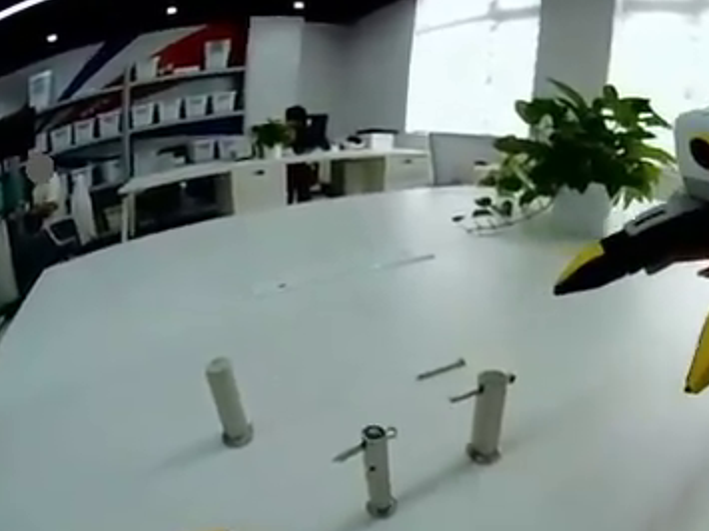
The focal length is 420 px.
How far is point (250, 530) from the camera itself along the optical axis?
21.7 centimetres

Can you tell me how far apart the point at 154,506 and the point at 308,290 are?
1.192 feet

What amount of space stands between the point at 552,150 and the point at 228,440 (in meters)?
0.83

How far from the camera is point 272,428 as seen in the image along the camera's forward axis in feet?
1.01

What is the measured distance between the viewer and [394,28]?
14.566 ft

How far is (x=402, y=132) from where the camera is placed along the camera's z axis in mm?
4499

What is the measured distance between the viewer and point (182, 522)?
0.22 m

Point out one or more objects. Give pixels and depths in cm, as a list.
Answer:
- potted plant (584, 146): 77.9 cm

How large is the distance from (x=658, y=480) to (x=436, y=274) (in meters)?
0.43

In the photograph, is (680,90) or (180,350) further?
(680,90)

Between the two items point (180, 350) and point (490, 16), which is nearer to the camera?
point (180, 350)

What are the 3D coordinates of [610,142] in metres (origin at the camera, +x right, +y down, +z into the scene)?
(0.519, -0.293, 0.769)

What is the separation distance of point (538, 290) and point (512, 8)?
3.44 meters

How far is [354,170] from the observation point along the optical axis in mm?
3837

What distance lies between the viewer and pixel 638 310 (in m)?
0.48

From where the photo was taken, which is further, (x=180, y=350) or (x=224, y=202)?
(x=224, y=202)

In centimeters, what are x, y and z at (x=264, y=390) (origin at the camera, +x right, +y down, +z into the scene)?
(-8.2, 10.4, 35.8)

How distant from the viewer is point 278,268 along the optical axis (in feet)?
2.18
